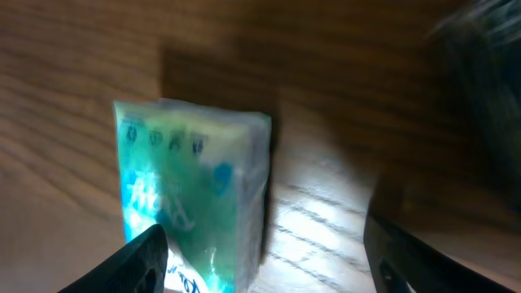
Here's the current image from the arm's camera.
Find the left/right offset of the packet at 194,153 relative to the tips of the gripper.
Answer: 1.9 centimeters left.
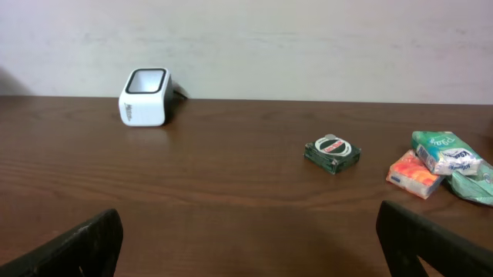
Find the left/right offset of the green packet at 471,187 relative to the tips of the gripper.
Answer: 28.9 centimeters right.
